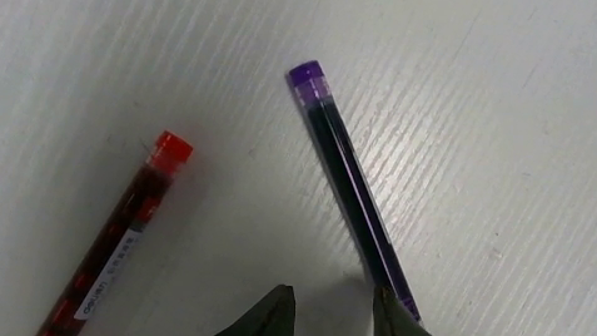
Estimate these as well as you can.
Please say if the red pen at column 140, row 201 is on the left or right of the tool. left
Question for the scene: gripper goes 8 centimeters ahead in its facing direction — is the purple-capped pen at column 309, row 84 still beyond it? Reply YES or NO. NO
